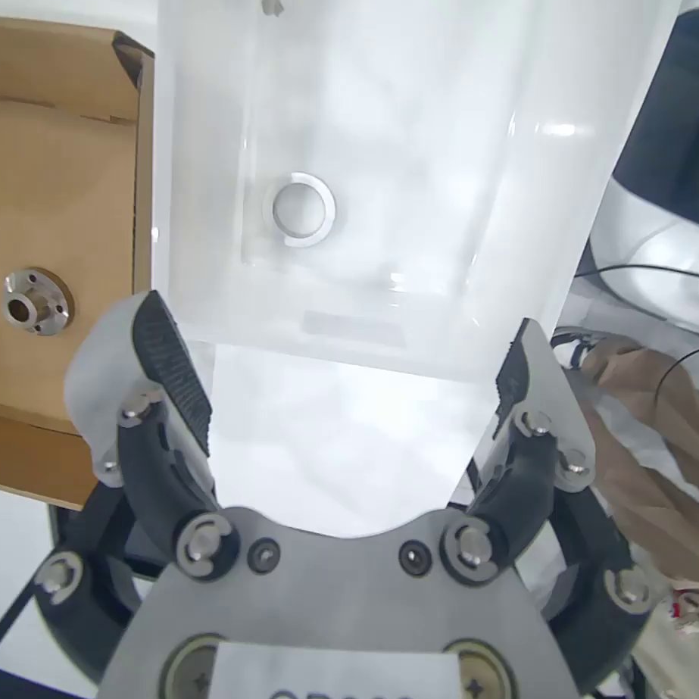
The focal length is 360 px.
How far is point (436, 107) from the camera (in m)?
0.23
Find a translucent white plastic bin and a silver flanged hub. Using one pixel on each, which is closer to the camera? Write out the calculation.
Translucent white plastic bin: pixel (207, 129), depth ≈ 22.9 cm
Silver flanged hub: pixel (35, 300), depth ≈ 27.4 cm
Depths: 22.9 < 27.4
Answer: translucent white plastic bin
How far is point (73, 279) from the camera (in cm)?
28.1
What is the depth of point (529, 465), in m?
0.08
